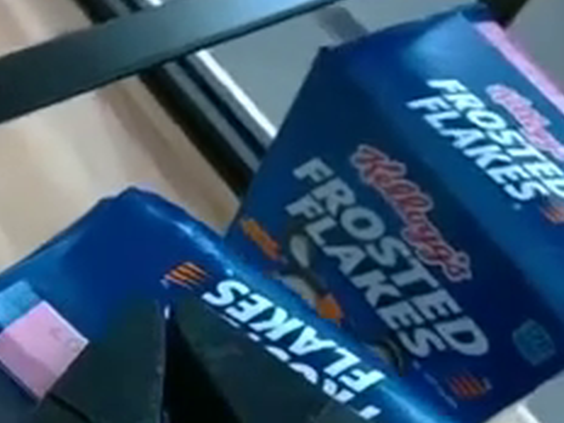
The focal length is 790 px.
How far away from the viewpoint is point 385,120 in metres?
0.15

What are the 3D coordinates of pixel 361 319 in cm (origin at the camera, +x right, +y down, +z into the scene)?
(1.6, 2.3, 18.0)

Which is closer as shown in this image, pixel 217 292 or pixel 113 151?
pixel 217 292

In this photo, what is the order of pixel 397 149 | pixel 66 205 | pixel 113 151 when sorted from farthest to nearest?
pixel 113 151 > pixel 66 205 > pixel 397 149

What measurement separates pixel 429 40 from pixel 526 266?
48 mm

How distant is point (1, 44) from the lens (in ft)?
1.14

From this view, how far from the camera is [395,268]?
0.549 ft

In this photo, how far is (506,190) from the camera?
0.484ft

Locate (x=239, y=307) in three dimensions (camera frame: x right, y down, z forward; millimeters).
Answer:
(-7, 14, 116)

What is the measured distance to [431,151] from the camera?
15.1 cm

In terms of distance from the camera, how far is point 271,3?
0.14 m

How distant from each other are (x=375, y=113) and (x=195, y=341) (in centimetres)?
7.9

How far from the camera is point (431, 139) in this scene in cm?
15.1

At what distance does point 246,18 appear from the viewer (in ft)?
0.44

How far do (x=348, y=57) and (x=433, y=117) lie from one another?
0.02 m

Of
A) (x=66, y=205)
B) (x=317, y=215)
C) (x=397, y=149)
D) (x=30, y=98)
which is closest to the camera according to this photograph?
(x=30, y=98)

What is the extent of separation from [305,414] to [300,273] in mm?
117

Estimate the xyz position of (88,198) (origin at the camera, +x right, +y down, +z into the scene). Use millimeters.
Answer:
(-79, -5, 318)

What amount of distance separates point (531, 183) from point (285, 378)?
8.1 cm

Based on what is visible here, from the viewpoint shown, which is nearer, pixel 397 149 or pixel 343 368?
pixel 343 368

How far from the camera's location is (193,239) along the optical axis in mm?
121

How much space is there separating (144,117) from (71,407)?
11.42 inches
